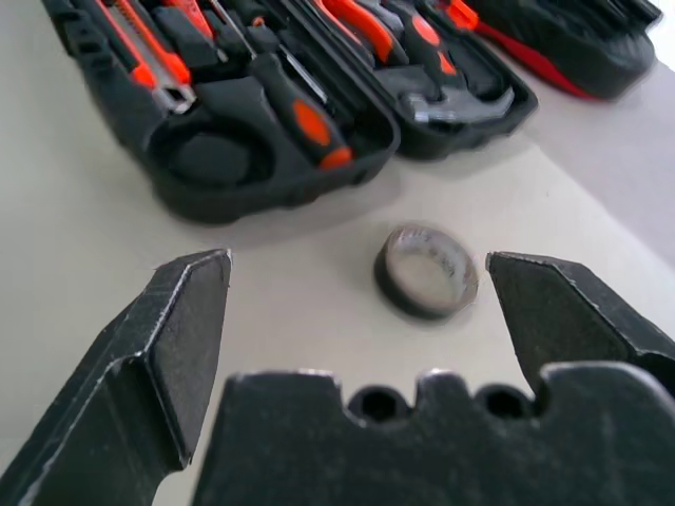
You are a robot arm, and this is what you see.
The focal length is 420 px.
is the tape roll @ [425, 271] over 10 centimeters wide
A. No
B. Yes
A. No
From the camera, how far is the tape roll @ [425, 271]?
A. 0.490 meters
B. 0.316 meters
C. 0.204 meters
C. 0.204 meters
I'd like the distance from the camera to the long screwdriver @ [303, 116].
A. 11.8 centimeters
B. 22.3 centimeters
B. 22.3 centimeters
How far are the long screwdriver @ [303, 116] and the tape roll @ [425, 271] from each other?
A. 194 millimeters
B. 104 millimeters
B. 104 millimeters
